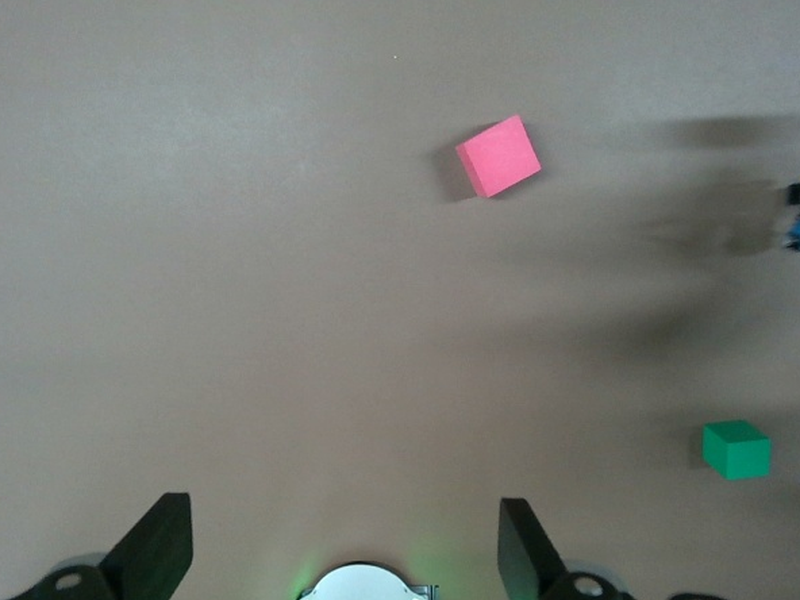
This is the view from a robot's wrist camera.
- Check: the pink cube at x=497, y=154 lies to the left of the end effector?
- No
- Where does the pink cube at x=497, y=154 lie vertically with respect to the gripper's line of approach, according to the wrist camera in centimetres? Tell me briefly.
- About 20.2cm up.
- How far is the pink cube at x=497, y=154 from me, looking through this camera in centimetres? Answer in a sentence.
- It's about 51.5cm away.
